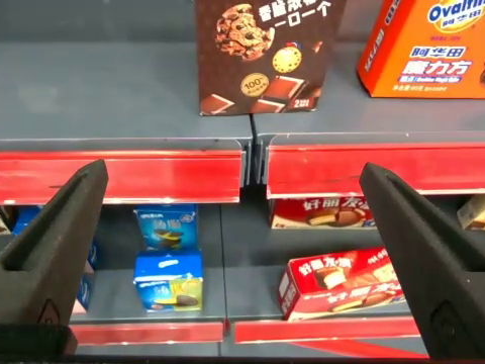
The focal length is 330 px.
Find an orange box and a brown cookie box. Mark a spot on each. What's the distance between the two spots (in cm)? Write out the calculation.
Orange box: at (451, 50), depth: about 22.1 cm
Brown cookie box: at (265, 39), depth: about 19.9 cm
Offset in the image plane: about 13.0 cm
Depth offset = 22.1 - 19.9 = 2.2 cm
Distance = sqrt(offset in the image plane^2 + depth offset^2) = sqrt(13.0^2 + 2.2^2) = 13.2 cm
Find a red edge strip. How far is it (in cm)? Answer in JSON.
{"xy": [442, 167], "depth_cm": 22.9}
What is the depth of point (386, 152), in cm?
22.4
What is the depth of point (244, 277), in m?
0.546
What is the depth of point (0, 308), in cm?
6.6
